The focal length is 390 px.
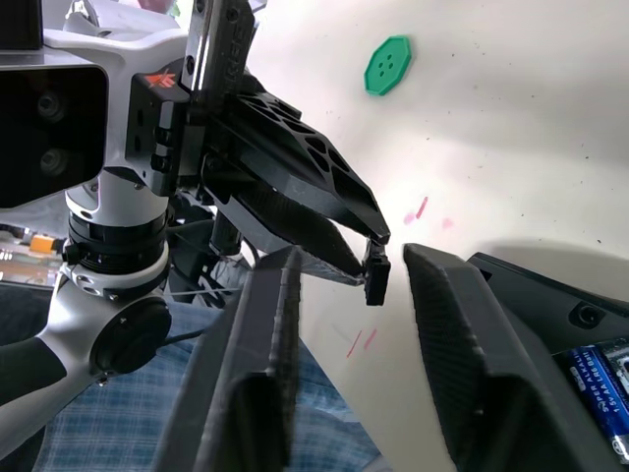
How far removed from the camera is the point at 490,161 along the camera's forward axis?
0.203 m

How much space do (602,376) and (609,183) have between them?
0.259 feet

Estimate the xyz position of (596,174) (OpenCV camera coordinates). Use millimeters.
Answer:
(118, -25, 161)

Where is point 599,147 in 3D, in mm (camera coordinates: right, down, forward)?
(120, -36, 162)

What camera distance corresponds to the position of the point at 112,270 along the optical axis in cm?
25.7

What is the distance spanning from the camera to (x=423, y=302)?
3.38 inches

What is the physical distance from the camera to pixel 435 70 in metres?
0.253

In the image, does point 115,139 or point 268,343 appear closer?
point 268,343

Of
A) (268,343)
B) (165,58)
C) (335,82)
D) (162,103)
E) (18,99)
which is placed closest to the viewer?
(268,343)

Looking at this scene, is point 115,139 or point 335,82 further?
point 335,82

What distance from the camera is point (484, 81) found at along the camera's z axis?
219mm

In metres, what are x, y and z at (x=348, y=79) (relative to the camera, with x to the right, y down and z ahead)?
(0.028, -0.135, 0.336)

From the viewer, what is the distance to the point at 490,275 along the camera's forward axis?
0.537 ft

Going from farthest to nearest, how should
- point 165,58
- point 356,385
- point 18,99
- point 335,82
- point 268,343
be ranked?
point 335,82
point 356,385
point 165,58
point 18,99
point 268,343

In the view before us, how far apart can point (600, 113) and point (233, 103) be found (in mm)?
155

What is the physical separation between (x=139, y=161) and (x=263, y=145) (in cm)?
5.5

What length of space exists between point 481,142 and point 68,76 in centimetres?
19.1

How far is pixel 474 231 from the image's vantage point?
0.201 m

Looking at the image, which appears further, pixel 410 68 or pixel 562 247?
pixel 410 68

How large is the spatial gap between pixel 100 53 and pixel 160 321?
207 millimetres

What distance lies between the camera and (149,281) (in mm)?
279

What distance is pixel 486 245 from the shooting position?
19.3cm

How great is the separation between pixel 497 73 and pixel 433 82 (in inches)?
1.85
